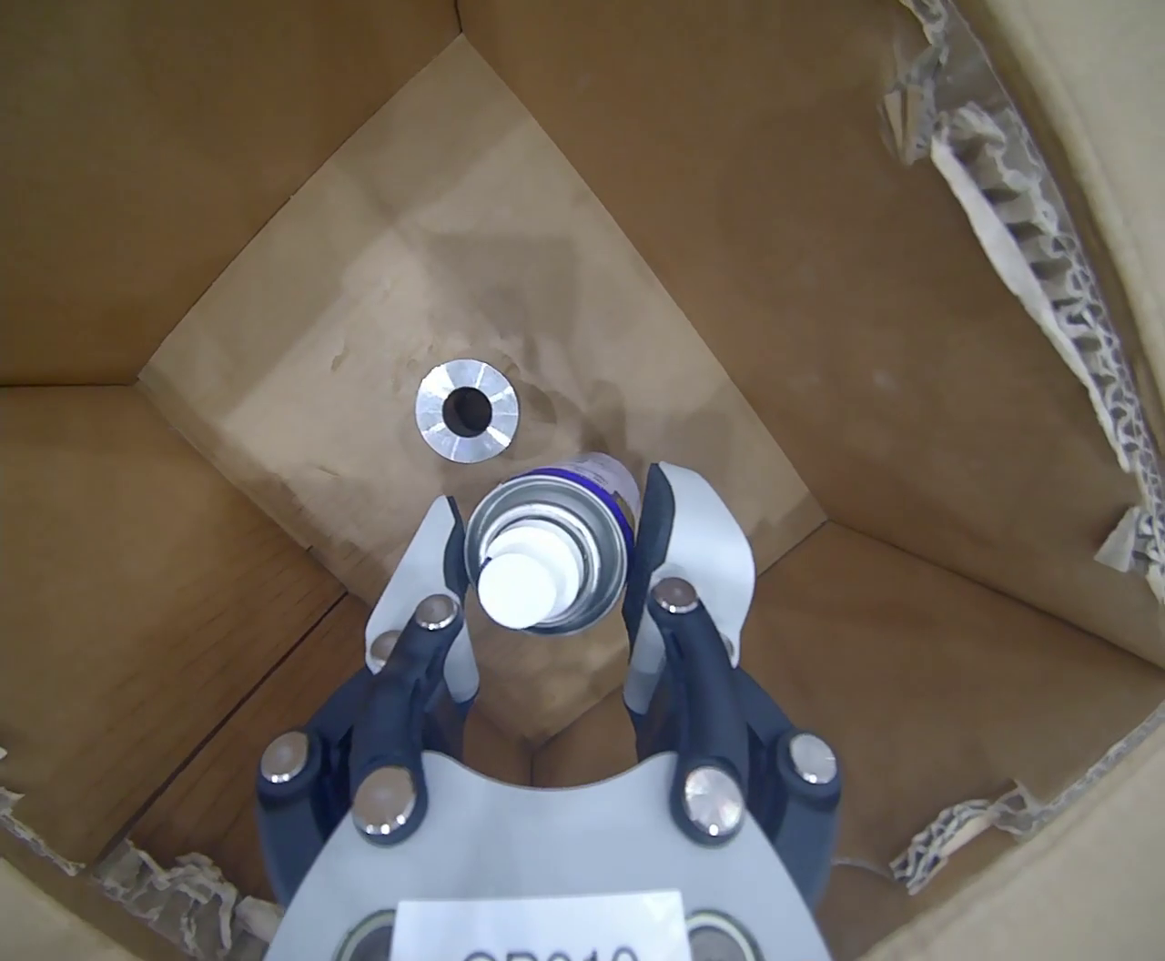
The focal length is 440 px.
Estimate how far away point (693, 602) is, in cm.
8.4
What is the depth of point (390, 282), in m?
0.200
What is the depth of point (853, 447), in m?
0.165
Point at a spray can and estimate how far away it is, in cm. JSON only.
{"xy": [552, 535], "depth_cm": 9.8}
